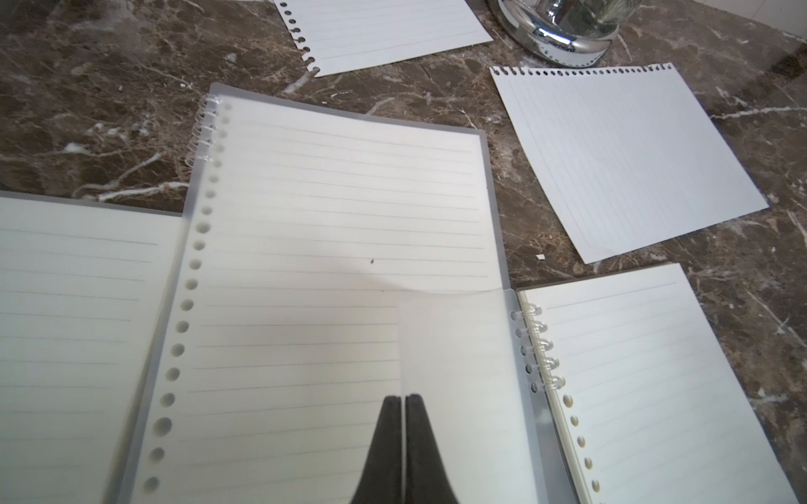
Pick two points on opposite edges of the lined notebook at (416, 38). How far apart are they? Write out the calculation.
Real size ≈ 17.9 cm
Edges: (292, 38), (491, 38)
Size in pixels = 491 − 292 = 199 px
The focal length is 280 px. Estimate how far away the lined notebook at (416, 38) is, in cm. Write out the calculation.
Distance = focal length × real size / size in pixels = 280 × 17.9 / 199 = 25.2 cm
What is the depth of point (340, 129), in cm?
19.1
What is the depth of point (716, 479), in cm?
16.8
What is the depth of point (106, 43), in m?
0.181
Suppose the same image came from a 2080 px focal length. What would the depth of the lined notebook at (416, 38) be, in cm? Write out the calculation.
Distance = focal length × real size / size in pixels = 2080 × 17.9 / 199 = 187.1 cm
